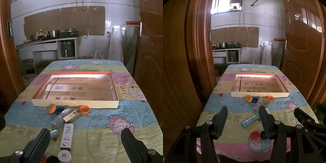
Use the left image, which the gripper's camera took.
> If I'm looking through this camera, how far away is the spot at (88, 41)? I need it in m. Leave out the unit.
2.188
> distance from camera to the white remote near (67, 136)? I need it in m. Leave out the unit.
0.243
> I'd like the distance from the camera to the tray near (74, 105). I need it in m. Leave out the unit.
0.345
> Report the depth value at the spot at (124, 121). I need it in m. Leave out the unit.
0.289
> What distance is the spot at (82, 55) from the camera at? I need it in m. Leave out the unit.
2.298
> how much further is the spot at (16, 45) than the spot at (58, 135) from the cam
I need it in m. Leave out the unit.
2.060
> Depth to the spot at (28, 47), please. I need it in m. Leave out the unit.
1.846
